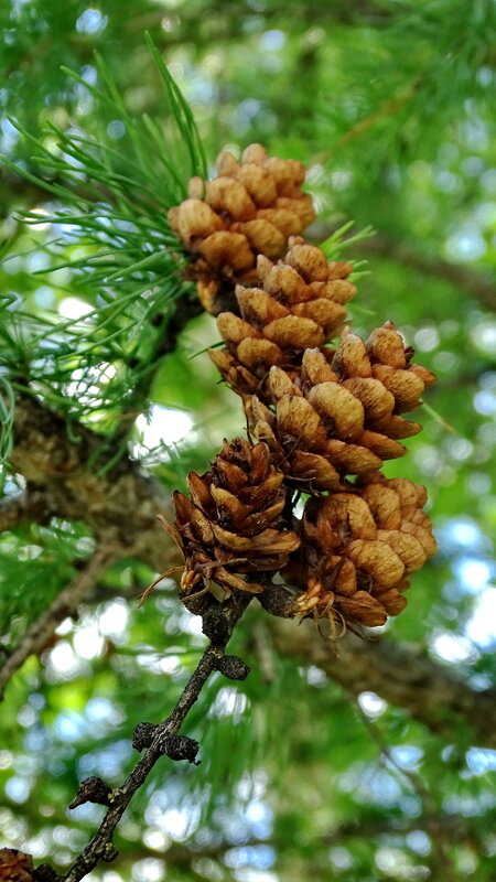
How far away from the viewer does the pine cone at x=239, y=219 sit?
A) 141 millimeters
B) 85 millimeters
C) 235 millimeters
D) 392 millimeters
C

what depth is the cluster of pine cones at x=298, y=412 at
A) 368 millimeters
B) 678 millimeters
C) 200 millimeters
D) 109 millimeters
C

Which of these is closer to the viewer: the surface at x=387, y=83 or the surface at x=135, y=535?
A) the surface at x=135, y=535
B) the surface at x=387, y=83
A

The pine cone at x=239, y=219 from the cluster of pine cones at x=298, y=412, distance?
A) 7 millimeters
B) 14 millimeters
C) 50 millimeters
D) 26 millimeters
C

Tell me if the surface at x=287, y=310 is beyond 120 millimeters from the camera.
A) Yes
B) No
A

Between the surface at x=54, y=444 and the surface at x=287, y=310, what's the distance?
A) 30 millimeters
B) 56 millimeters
B

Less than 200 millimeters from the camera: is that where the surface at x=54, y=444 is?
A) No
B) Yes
A

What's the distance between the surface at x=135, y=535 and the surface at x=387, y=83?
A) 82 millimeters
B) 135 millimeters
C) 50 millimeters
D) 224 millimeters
B

